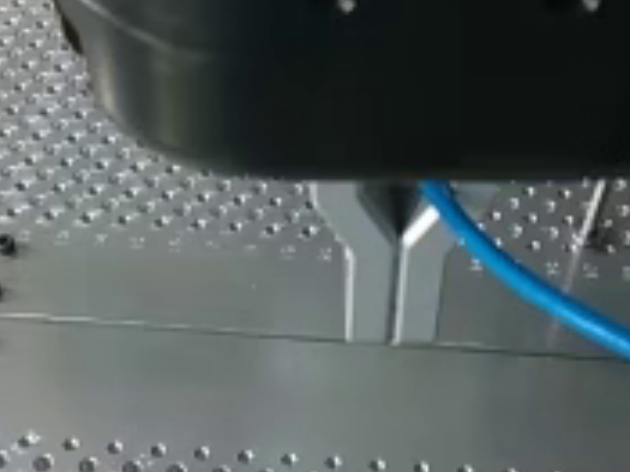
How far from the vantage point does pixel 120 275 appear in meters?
0.562

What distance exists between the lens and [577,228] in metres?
0.592

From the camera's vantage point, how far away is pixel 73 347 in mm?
531

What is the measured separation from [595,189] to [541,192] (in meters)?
0.030

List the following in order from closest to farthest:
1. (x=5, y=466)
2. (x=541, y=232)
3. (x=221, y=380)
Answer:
(x=5, y=466) < (x=221, y=380) < (x=541, y=232)

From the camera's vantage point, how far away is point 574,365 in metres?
0.531

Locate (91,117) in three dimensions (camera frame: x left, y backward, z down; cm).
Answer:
(13.1, -64.2, -7.0)

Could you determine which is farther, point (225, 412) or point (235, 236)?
point (235, 236)

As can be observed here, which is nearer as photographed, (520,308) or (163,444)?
(163,444)

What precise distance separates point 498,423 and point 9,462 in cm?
22.4

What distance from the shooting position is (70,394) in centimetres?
51.3

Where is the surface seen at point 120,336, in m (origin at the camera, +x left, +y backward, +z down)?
(0.096, -0.537, 0.050)

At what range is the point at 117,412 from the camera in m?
0.507

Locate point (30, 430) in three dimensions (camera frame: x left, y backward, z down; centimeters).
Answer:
(13.0, -50.0, 8.9)

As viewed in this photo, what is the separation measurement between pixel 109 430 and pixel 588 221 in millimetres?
268

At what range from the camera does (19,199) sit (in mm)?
595

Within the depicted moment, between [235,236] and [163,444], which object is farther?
[235,236]

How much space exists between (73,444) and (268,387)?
0.306 feet

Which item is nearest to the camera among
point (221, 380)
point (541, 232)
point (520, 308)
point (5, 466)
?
point (5, 466)

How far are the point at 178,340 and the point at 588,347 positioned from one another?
20.2 centimetres

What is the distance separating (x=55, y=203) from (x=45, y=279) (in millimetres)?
53

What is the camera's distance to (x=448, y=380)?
0.524 meters

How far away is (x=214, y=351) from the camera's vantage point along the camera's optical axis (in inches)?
20.96
